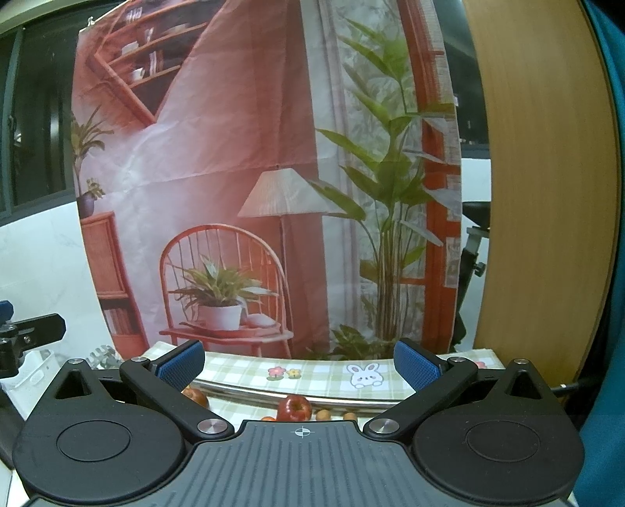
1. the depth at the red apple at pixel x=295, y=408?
46.9 cm
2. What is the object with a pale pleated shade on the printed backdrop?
It is a lamp.
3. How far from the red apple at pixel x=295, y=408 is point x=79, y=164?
105.2 cm
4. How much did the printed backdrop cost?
I can't tell the backdrop's price from the photo.
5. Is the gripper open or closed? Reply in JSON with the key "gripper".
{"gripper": "open"}
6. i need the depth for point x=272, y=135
70.8 cm
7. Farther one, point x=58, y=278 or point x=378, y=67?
Point x=58, y=278
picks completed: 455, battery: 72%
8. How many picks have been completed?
455 picks have been completed.
